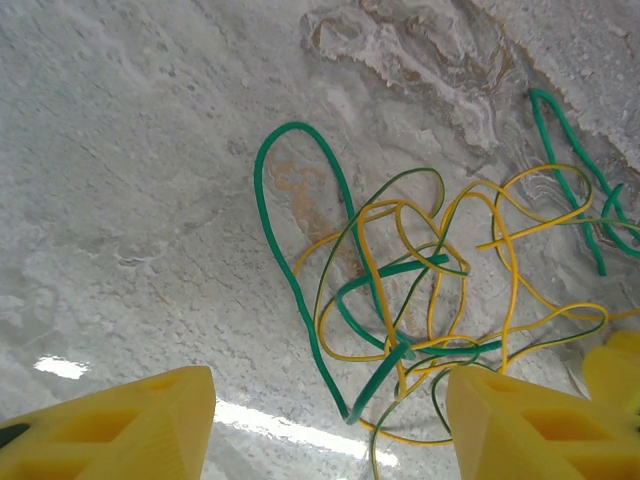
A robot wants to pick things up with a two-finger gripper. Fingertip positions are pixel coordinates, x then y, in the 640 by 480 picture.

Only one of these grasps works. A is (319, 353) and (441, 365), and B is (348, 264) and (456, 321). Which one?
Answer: A

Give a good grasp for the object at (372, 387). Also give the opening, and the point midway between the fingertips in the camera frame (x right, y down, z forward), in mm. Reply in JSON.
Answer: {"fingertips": [[352, 336], [423, 336]], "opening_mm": 34, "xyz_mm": [28, 42, 173]}

